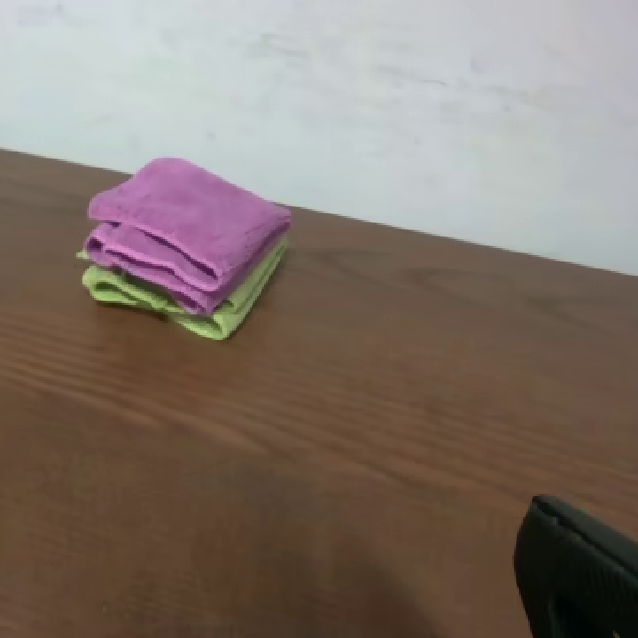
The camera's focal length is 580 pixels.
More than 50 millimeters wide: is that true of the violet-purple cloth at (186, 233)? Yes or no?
Yes.

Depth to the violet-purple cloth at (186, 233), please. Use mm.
381 millimeters.

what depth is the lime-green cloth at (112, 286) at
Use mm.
414 millimeters.

